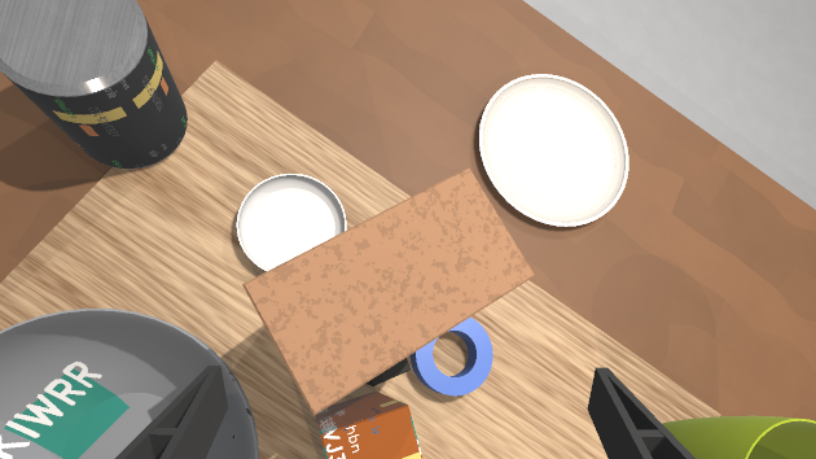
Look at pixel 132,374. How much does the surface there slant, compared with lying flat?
~38 degrees
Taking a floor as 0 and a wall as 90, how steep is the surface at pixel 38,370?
~55 degrees
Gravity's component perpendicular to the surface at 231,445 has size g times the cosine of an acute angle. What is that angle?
~50 degrees
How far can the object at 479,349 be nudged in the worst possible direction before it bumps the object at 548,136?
~9.7 centimetres
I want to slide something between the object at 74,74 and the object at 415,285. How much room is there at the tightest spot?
~13.5 centimetres
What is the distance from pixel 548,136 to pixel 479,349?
~19.4 centimetres
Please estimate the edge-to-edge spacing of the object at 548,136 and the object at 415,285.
~9.8 centimetres
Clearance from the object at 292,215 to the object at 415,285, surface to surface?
~1.3 centimetres
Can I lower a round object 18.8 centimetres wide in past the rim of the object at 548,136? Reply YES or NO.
NO
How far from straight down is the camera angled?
~18 degrees
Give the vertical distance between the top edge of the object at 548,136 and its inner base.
~0.7 centimetres
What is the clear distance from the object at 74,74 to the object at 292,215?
~6.2 centimetres
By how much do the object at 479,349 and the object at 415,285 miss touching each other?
~0.4 centimetres
